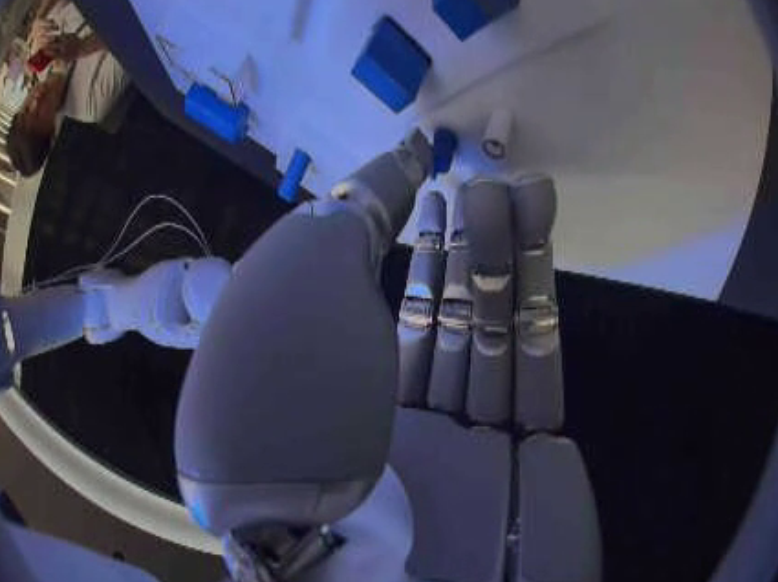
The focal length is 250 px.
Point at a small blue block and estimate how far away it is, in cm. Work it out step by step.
Pixel: (392, 64)
Edges: (366, 42), (419, 88)
Size in pixels = sqrt((419 - 366)^2 + (88 - 42)^2) = 70 px
True size ≈ 2.1 cm
Distance from the camera = focal length * true size / size in pixels = 250 * 2.1 / 70 = 7.5 cm
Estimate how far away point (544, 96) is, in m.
0.066
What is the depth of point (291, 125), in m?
0.188
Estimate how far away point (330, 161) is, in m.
0.209
